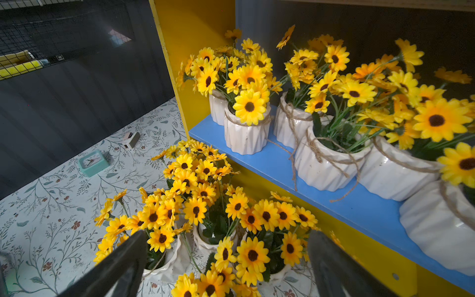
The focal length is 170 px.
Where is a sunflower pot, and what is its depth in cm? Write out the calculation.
Location: (246, 138)
Edges: (224, 131), (269, 127)
Span in the image = √((269 - 224)² + (131 - 127)²) = 45 px
Actual span ≈ 8.5 cm
Depth = focal length · actual span / span in the image = 170 · 8.5 / 45 = 32.1 cm
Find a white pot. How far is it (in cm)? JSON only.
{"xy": [385, 175], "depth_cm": 24.2}
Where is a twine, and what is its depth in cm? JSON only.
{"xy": [426, 170], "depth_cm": 21.3}
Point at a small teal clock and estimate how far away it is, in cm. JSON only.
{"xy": [93, 163], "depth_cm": 49.4}
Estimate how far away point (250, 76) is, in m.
0.225
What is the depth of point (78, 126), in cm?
58.9
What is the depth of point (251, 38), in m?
0.547
